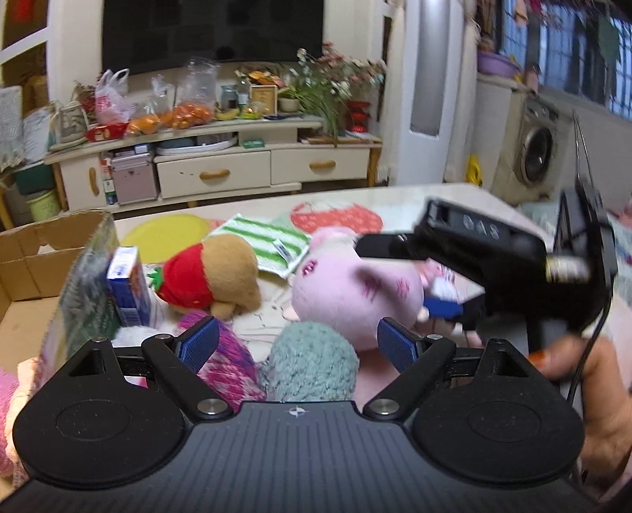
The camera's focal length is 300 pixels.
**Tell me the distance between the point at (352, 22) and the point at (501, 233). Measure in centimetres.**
approximately 170.0cm

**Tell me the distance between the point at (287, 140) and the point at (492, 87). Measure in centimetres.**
approximately 142.9cm

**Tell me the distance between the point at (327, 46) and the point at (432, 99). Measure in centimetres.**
approximately 60.6cm

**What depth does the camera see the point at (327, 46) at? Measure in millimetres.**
approximately 1271mm

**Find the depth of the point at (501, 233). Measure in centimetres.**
approximately 12.5cm

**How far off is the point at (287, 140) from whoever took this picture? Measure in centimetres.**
approximately 129.6cm

